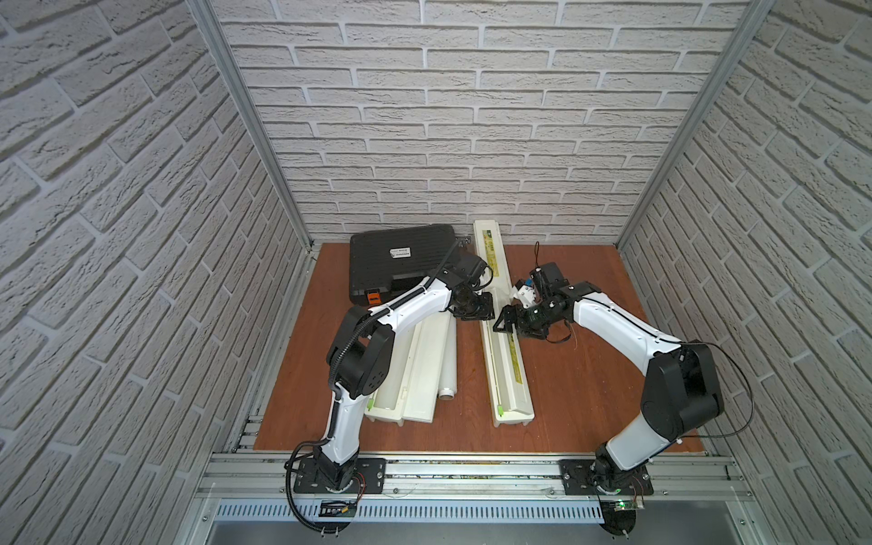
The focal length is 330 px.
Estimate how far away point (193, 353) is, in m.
0.710
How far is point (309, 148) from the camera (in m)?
0.986
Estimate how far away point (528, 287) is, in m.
0.841
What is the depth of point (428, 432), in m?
0.821
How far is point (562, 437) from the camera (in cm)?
82.0
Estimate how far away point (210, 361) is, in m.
0.765
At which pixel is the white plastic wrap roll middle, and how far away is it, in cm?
(448, 385), 84.8 cm
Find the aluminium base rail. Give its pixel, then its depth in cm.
(420, 486), 74.4 cm
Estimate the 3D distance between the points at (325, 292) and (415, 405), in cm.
50.5
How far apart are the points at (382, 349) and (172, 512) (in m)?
0.610
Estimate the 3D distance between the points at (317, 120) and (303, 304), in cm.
55.8
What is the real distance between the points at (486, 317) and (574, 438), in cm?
37.2
